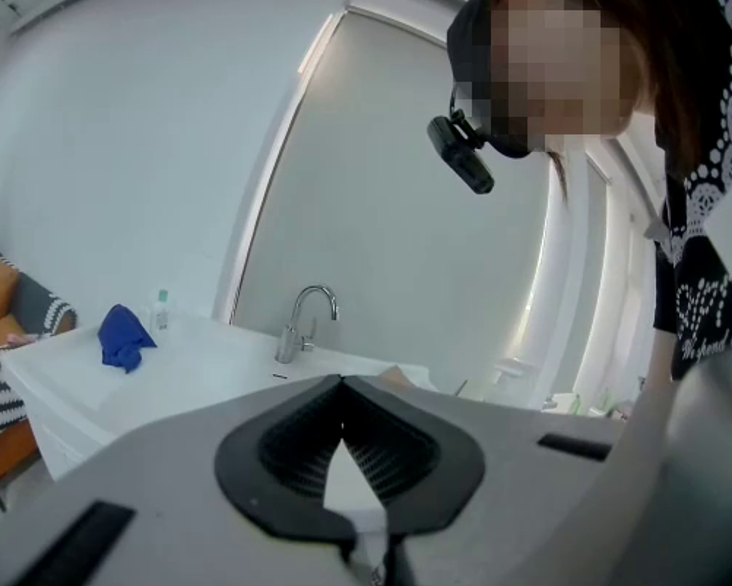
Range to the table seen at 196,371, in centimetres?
roughly 44.1 cm
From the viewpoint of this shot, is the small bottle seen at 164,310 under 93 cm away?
yes
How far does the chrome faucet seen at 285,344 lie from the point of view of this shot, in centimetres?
roughly 63.3 cm
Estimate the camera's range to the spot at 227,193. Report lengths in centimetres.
roughly 59.4 cm
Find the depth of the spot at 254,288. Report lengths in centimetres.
roughly 84.5 cm
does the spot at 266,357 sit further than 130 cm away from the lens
no
